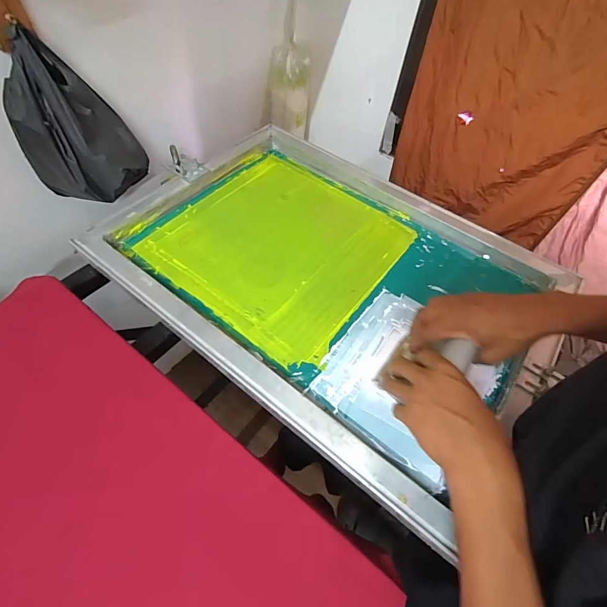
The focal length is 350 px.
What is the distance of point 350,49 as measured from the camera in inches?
29.97

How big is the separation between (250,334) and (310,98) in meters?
0.713

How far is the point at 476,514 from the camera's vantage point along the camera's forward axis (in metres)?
0.259

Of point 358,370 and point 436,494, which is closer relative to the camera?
point 436,494

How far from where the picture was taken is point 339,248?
601mm

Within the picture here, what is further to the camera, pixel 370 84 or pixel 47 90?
pixel 370 84

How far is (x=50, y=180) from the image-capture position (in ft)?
1.893

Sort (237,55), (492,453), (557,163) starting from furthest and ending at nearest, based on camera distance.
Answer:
1. (237,55)
2. (557,163)
3. (492,453)

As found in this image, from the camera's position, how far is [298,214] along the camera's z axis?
644 mm

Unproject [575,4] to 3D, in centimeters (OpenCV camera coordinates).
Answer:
(38.5, -42.4, 47.4)

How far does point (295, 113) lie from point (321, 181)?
354 millimetres

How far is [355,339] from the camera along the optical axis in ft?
1.635

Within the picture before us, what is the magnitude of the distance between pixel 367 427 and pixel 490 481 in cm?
17.9

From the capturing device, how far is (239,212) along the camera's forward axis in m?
0.632

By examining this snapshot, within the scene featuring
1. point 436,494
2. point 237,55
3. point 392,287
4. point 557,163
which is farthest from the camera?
point 237,55

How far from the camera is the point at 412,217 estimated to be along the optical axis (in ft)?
2.112

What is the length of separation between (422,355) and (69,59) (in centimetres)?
66.5

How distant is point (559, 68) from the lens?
53.0 cm

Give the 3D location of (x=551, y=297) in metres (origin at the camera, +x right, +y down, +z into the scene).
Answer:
(0.253, -0.006, 0.351)

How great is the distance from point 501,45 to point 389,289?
1.425 feet

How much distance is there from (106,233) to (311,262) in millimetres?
324

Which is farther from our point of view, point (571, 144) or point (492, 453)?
point (571, 144)

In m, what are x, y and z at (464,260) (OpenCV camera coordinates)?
(0.278, -0.075, 0.598)
